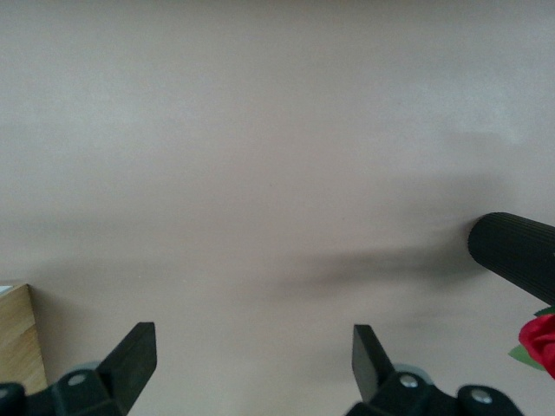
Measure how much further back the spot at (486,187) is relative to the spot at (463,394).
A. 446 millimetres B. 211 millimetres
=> A.
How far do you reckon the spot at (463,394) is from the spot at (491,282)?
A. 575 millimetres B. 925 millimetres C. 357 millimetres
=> A.
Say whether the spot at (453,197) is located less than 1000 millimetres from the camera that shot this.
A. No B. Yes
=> B.
